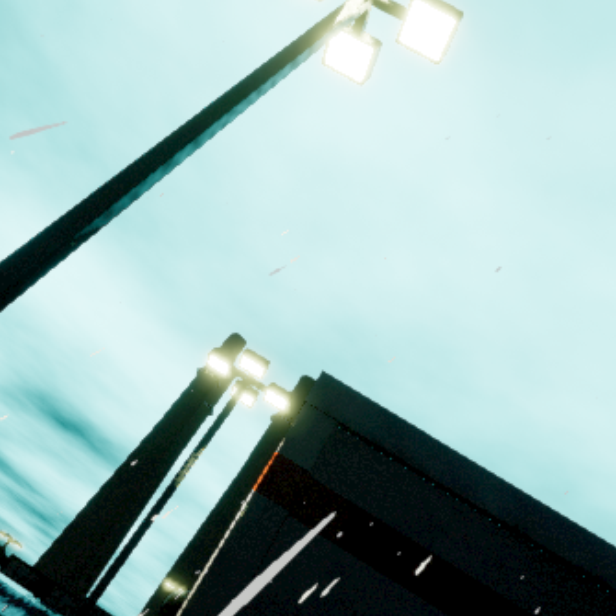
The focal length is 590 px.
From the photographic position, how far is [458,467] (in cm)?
1587

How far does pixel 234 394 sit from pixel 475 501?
263 inches

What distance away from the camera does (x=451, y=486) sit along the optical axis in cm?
1558

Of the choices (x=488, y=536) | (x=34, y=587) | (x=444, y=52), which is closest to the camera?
(x=444, y=52)

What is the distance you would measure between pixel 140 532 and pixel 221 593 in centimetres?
214

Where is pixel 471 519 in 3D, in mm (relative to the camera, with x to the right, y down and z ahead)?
(4233, 5175, 15531)

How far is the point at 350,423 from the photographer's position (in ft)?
52.3

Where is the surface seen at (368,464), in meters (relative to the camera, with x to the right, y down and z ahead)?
(1.66, 3.81, 15.76)

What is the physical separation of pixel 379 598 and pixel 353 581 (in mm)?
664

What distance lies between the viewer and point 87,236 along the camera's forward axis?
14.3 ft

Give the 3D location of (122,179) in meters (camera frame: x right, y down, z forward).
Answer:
(-1.37, -1.00, 4.54)

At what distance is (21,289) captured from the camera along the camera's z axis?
13.3ft

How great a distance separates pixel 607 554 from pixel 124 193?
52.1 feet

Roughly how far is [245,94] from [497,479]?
1357 centimetres

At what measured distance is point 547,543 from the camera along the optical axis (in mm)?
15298

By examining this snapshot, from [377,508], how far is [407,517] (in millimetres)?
765

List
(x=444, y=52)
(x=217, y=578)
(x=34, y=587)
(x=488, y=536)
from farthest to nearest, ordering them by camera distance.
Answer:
(x=34, y=587) → (x=488, y=536) → (x=217, y=578) → (x=444, y=52)

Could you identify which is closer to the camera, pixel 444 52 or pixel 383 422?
pixel 444 52

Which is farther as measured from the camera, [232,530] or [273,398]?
[273,398]

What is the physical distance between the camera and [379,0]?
6925 mm

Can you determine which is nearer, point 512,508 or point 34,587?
point 512,508

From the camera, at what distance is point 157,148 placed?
4772 mm

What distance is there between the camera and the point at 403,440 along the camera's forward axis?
1597cm
